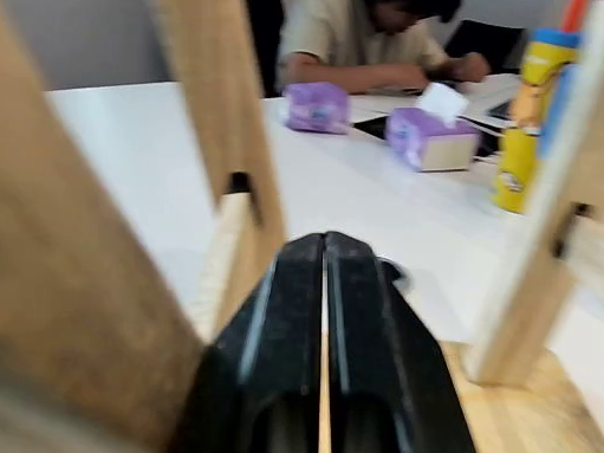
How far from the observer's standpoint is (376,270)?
0.247 ft

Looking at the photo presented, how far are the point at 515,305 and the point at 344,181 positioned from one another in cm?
32.8

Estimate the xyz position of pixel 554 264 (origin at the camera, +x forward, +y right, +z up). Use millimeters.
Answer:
(181, 131, -20)

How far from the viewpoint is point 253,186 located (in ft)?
0.623

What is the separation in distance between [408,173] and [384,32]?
64.0 cm

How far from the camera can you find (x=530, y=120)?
40.2cm

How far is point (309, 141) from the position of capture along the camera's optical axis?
620 millimetres

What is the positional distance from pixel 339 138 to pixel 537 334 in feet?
1.617

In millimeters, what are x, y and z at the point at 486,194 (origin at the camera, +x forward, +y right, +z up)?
(497, 259, 45)

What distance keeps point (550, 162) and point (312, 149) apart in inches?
17.69

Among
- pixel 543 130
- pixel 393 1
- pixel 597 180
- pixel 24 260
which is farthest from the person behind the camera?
pixel 393 1

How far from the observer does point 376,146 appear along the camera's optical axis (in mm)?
629

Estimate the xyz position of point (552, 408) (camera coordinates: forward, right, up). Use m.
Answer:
(0.232, 0.167, -0.121)

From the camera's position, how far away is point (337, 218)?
0.418 m

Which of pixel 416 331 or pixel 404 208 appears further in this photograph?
pixel 404 208

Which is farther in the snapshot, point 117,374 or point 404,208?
point 404,208

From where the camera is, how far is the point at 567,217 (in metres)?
0.166

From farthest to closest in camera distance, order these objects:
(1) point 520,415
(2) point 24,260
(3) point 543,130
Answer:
(3) point 543,130
(1) point 520,415
(2) point 24,260

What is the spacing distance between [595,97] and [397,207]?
31.3 centimetres

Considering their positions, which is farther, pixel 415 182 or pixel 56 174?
pixel 415 182

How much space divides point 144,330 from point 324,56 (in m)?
0.962

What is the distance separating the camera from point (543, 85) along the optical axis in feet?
1.249

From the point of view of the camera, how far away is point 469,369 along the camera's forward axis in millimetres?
239
